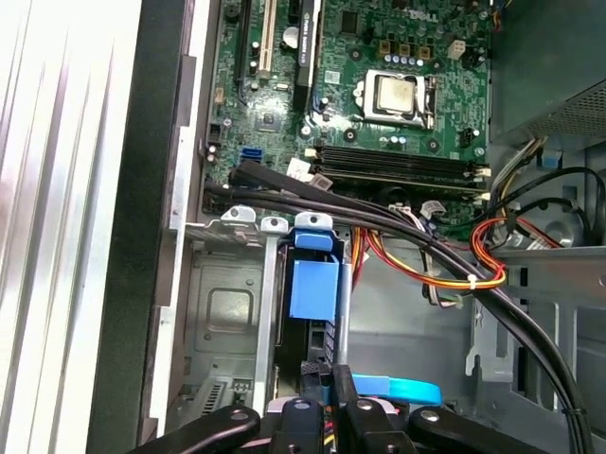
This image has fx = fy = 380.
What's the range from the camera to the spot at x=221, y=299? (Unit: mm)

314 mm.

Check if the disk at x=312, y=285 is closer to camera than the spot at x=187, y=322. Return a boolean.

True

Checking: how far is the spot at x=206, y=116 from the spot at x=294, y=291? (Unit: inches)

8 in.

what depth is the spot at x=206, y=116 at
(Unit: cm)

30 cm.

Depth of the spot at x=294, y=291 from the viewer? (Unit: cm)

17 cm.

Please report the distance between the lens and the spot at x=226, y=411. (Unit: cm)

11 cm.

